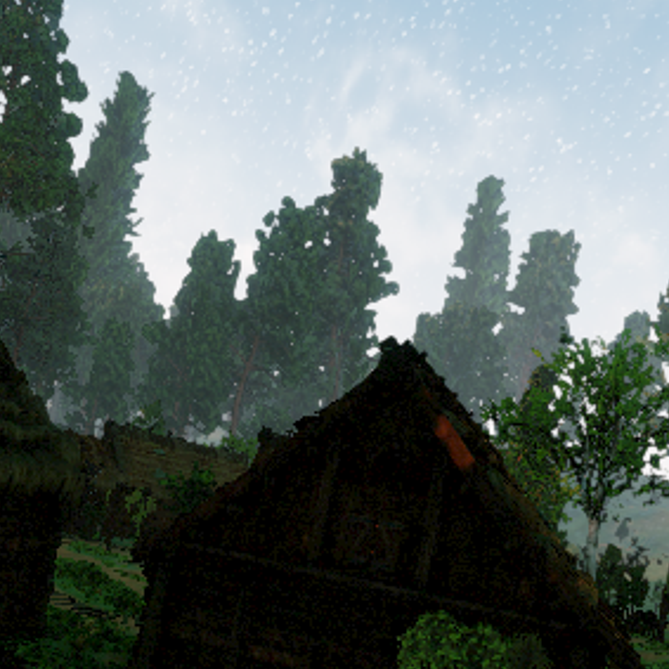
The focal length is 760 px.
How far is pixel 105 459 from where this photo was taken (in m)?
50.1

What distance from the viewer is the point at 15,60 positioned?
84.0 metres

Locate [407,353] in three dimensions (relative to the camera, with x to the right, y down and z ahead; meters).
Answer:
(1.30, 0.45, 13.82)

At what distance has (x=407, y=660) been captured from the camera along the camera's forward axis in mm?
12231

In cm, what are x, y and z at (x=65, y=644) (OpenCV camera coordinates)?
(-588, 678, 1540)

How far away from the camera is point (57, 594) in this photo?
23.8m

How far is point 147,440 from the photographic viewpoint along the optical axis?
2244 inches

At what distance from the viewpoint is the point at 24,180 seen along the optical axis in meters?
77.7

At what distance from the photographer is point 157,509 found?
53413 mm

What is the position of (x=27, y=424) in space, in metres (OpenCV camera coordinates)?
(-6.50, 1.98, 15.60)

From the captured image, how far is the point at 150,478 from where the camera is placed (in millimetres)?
53717

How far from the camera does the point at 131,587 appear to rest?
93.4 ft
